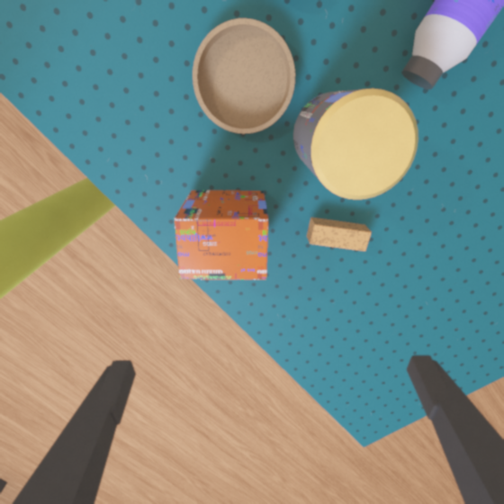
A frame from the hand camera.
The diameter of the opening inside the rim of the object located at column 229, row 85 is 0.081 m.
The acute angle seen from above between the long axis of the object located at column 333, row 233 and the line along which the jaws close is 10 deg.
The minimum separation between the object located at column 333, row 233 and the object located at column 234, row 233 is 0.049 m.
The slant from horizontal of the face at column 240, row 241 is 0 deg.
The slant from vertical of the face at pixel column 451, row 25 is 66 deg.
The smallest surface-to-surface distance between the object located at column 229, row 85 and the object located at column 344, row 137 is 0.015 m.
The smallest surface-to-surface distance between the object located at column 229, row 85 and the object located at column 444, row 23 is 0.092 m.
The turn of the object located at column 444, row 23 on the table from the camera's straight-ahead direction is 30 deg.
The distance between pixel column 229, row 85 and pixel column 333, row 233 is 0.175 m.
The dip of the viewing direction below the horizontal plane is 66 deg.
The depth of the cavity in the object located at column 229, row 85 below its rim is 0.018 m.
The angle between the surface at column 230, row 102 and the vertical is 90 deg.
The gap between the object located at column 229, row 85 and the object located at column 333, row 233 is 0.106 m.
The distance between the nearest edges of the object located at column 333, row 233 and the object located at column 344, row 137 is 0.050 m.
